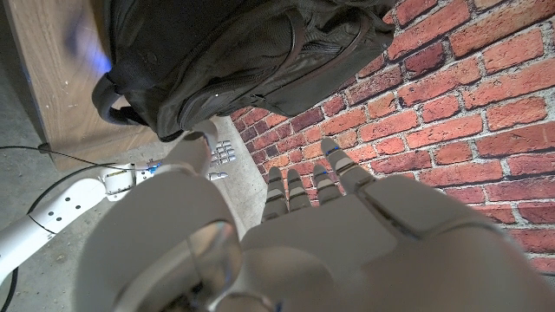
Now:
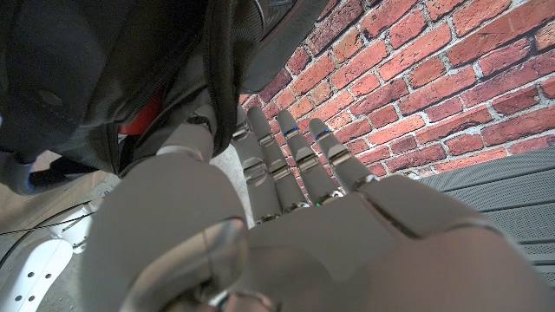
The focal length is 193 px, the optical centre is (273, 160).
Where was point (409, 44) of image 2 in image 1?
[440, 122]
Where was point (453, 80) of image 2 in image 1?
[478, 168]
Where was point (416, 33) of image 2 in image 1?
[448, 114]
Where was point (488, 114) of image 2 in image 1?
[512, 216]
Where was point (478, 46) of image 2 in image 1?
[508, 144]
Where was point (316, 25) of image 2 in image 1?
[358, 81]
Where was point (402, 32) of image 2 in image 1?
[435, 110]
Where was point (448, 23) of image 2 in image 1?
[481, 115]
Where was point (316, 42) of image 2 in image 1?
[353, 95]
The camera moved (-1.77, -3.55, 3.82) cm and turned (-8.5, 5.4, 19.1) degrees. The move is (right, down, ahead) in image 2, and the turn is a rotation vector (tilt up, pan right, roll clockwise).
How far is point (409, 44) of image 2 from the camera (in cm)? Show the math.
Same point in image 1: (440, 122)
Lens distortion: small, but non-square pixels can throw off triangulation
Depth by eye ≈ 55.2 cm
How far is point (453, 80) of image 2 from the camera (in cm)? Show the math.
Same point in image 1: (478, 168)
Lens distortion: small, but non-square pixels can throw off triangulation
Depth by eye ≈ 55.9 cm
